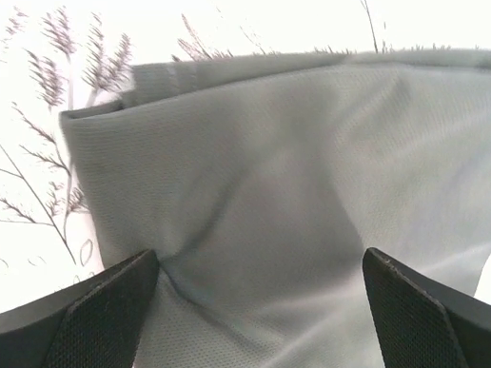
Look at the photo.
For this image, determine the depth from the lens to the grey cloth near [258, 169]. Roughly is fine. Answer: 15 cm
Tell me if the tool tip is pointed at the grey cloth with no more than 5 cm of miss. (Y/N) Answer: Y
